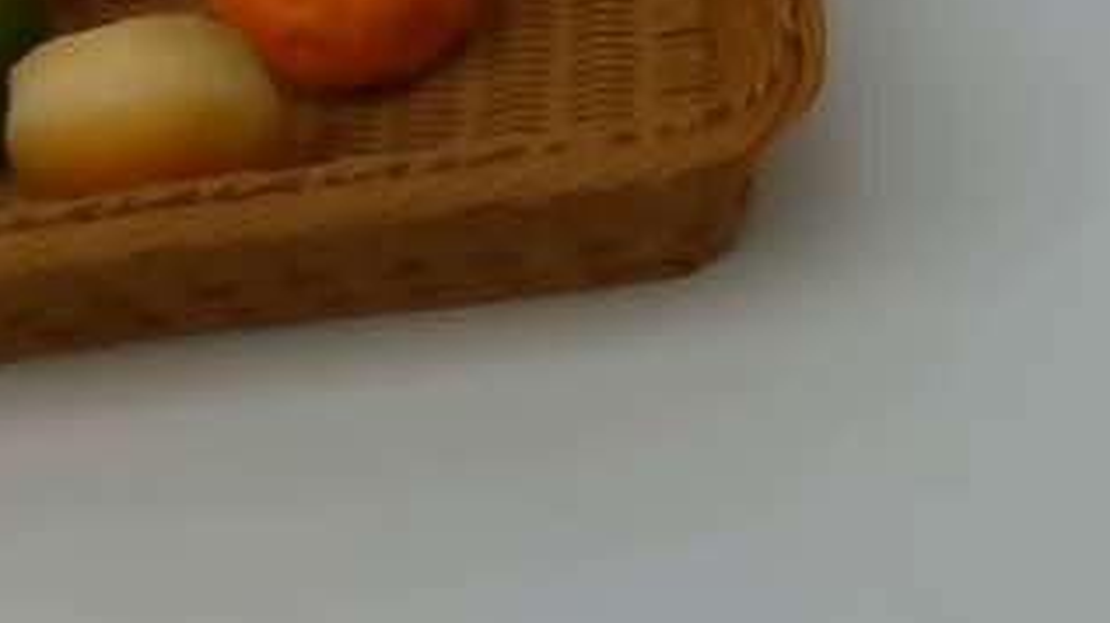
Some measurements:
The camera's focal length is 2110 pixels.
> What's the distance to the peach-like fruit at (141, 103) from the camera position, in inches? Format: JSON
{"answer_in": 19.9}
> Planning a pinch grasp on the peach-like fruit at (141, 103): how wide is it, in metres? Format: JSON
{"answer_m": 0.041}
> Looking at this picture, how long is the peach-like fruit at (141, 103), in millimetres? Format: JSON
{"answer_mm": 63}
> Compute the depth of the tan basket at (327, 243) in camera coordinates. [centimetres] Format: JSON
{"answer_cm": 50.9}
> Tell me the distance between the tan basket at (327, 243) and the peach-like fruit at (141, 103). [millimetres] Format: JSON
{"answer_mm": 54}
